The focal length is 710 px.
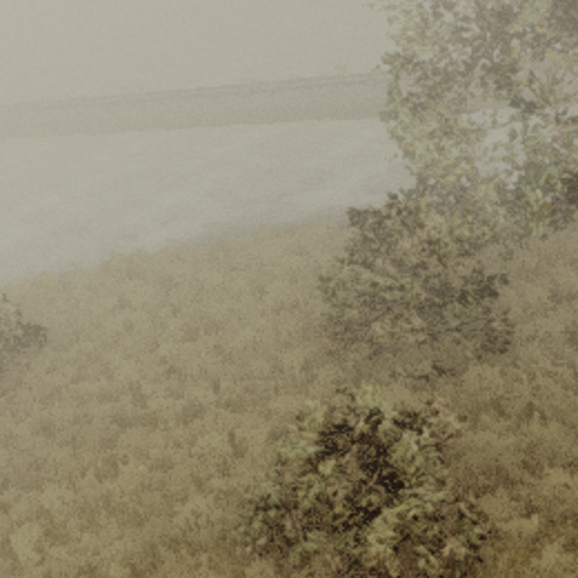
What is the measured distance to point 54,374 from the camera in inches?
537

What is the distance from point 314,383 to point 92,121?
25.0 m

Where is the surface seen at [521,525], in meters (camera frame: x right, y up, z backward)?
(2.81, -2.87, -10.25)

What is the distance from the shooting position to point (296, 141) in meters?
28.3

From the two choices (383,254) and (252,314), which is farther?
(252,314)

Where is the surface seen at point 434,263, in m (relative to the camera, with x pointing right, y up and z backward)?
(2.18, 0.49, -11.73)

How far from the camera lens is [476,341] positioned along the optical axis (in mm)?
13898

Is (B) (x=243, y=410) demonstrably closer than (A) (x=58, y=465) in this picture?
No

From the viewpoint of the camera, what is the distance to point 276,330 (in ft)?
50.2

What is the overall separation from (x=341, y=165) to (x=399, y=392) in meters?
14.1

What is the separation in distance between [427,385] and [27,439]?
668 cm

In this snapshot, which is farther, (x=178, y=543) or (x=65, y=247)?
(x=65, y=247)

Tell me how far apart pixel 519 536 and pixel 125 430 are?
20.5ft

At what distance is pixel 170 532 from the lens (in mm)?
10046

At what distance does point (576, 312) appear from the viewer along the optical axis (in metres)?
14.5

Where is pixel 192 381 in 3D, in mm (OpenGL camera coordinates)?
(-1853, -1613, -13346)

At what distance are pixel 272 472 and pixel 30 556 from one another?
3.54 meters

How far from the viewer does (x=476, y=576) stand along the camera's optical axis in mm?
9917

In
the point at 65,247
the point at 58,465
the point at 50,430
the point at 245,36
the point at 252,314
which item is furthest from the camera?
the point at 245,36

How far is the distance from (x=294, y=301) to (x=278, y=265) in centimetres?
197

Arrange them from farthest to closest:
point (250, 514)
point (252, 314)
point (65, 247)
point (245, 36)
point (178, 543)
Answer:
point (245, 36), point (65, 247), point (252, 314), point (178, 543), point (250, 514)
